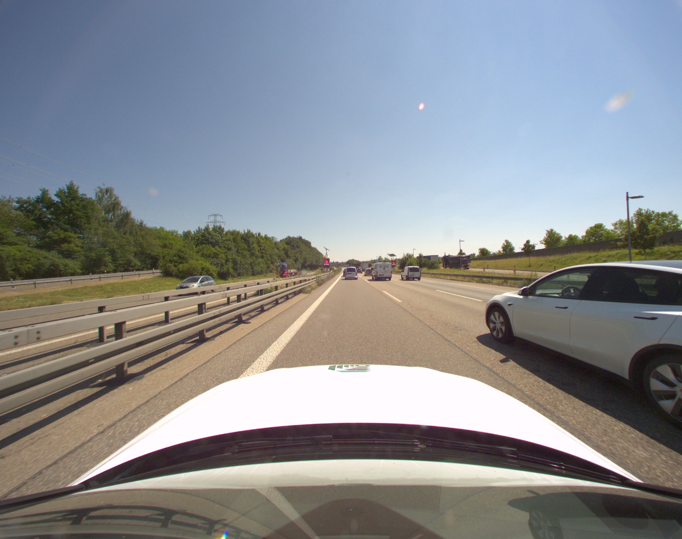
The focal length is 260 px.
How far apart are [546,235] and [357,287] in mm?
56888

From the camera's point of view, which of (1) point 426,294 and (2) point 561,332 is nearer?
(2) point 561,332

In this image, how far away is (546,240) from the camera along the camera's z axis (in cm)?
5578

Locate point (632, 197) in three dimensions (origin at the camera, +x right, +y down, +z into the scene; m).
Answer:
(19.02, -4.61, 16.93)

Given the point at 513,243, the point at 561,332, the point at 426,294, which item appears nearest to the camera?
the point at 561,332

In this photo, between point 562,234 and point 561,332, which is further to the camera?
point 562,234

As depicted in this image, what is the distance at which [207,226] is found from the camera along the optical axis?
200 ft

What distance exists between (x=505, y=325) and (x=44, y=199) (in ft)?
214

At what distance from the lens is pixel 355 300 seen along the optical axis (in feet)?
40.7

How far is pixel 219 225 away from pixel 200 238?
740cm

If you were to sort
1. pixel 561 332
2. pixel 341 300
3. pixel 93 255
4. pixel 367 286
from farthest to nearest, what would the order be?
1. pixel 93 255
2. pixel 367 286
3. pixel 341 300
4. pixel 561 332

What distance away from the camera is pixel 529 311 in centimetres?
422

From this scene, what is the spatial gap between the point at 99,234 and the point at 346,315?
6363 cm

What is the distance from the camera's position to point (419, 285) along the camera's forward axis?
21.8 metres

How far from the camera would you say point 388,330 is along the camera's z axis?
6337mm

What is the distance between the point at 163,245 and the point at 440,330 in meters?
81.8

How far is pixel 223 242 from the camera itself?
6108cm

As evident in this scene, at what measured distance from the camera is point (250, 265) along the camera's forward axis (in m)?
70.0

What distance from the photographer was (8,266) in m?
32.5

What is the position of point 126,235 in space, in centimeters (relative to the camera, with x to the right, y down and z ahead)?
(-4699, -693, 5466)

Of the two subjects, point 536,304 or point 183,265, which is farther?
point 183,265

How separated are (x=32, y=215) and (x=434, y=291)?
61109mm

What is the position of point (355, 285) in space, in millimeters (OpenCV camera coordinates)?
(850, 1585, 23359)
